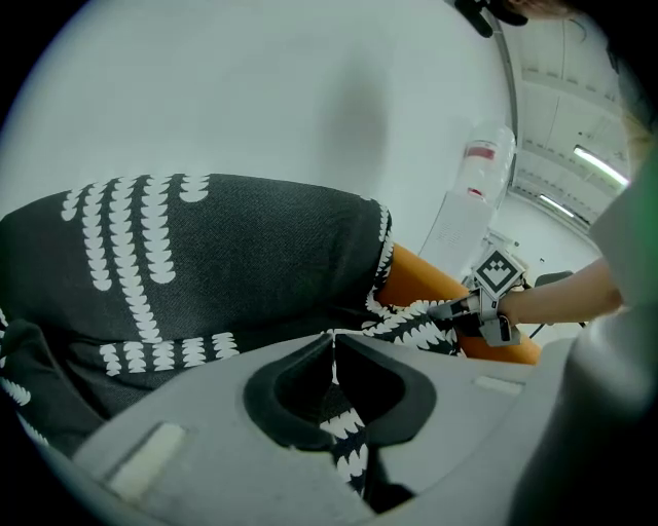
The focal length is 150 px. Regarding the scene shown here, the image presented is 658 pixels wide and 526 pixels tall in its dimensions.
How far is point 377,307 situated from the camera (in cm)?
42.2

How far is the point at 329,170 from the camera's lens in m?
0.349

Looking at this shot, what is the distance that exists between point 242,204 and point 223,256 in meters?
0.093

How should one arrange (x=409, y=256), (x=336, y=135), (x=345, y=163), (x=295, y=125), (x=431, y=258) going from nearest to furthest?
(x=295, y=125) → (x=336, y=135) → (x=345, y=163) → (x=409, y=256) → (x=431, y=258)

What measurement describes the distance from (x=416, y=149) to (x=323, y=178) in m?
0.400

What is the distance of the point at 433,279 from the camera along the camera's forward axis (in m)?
0.379

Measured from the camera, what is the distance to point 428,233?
0.846 m

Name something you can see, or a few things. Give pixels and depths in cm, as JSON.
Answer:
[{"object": "white standing appliance", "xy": [468, 194], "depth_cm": 65.3}]

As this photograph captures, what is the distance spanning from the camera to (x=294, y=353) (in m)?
0.073

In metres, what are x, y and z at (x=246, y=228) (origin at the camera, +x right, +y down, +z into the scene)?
(-0.147, -0.053, 0.245)

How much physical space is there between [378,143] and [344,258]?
1.129 feet

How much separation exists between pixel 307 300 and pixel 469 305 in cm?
33.6

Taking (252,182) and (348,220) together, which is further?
(348,220)

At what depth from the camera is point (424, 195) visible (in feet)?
2.045

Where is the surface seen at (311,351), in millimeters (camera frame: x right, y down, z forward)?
(-11, 50, 76)

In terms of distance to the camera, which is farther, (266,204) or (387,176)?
(387,176)

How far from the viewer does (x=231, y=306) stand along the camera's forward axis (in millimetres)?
265

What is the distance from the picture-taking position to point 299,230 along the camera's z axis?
0.304 meters
